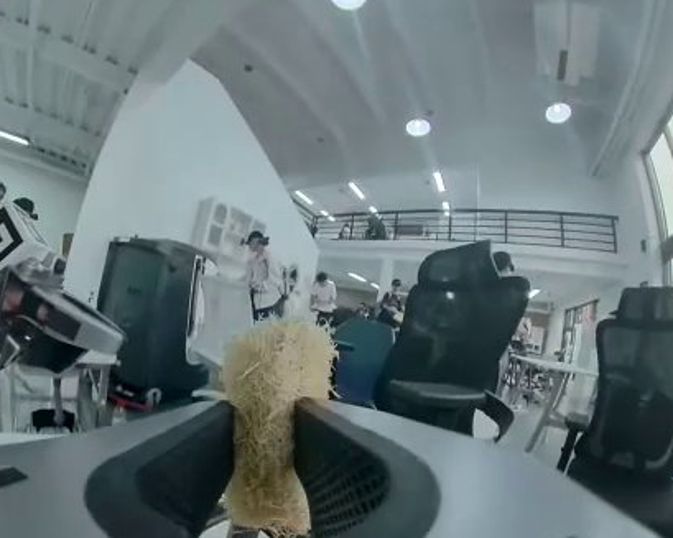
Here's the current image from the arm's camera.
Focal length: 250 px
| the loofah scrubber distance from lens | 0.09 meters |
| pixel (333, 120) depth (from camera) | 6.33 meters |
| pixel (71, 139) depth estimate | 1.91 meters |
